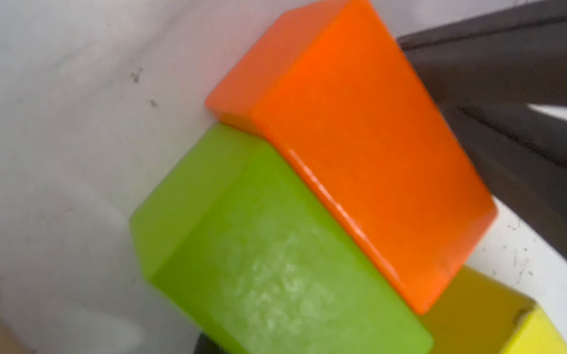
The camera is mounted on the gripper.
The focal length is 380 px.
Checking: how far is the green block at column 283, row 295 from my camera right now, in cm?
approx. 7.2 cm
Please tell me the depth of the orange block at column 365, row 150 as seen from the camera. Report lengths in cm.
approx. 7.5 cm
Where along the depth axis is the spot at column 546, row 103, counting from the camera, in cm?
approx. 7.2 cm
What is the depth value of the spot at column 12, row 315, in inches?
approx. 3.1 in
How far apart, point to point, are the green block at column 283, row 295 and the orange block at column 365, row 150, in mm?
approx. 29 mm
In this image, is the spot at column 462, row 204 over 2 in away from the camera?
yep
